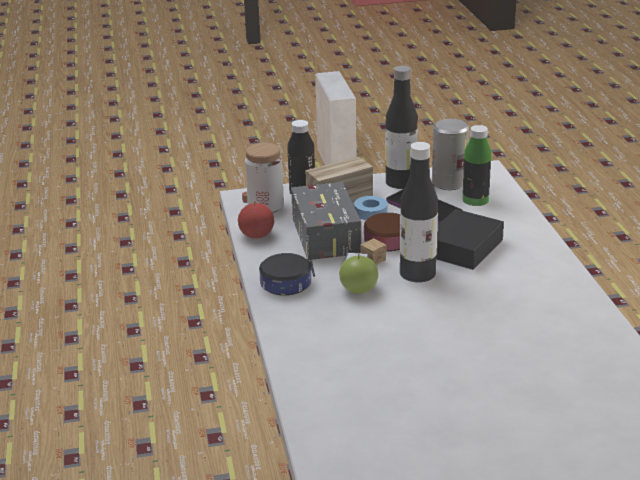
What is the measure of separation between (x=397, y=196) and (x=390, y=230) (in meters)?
0.182

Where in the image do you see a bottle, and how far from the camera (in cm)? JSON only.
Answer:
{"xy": [300, 154], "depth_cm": 203.0}

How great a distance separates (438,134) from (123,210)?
1.660 meters

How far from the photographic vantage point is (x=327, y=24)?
16.412 feet

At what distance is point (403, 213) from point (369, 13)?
3525 millimetres

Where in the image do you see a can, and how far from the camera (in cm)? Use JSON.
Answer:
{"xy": [384, 229], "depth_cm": 188.4}

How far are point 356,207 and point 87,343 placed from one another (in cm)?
111.5

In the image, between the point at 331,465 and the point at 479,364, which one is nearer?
the point at 331,465

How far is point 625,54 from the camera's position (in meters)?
4.566

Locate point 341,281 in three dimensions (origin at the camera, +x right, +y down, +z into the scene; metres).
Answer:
(0.034, 0.066, 1.758)

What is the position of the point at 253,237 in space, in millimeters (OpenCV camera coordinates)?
(-116, -4, 1923)

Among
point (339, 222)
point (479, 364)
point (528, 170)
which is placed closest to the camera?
point (479, 364)

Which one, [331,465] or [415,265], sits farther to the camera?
[415,265]

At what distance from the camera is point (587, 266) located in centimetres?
309.6

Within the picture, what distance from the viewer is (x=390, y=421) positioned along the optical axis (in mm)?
1488

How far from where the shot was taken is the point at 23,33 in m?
5.001

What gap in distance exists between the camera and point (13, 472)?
240.1cm

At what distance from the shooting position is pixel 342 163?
2052 millimetres

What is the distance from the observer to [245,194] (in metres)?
2.055
